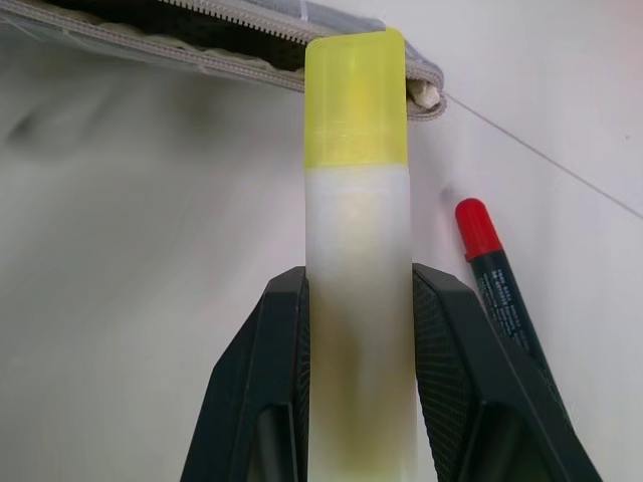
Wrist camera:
<question>Give me the direct distance from the red marker @ (499, 282) to the surface at (39, 110).</question>
<answer>9.5 inches.</answer>
<question>Tell me the distance from the camera to the highlighter @ (358, 201).</question>
<answer>3.4 inches.</answer>
<question>Along the viewing direction, how far away is the surface at (338, 254)?</question>
<answer>3.4 inches.</answer>
<question>please estimate depth for the red marker @ (499, 282)</question>
<answer>7.9 inches.</answer>
<question>How far back from the lens is the surface at (39, 110)?</question>
<answer>7.4 inches.</answer>
<question>Is the surface at (384, 395) more in the foreground than the surface at (525, 343)? (yes/no)</question>
<answer>Yes.</answer>
<question>What is the depth value of the surface at (532, 335)?</question>
<answer>7.6 inches.</answer>
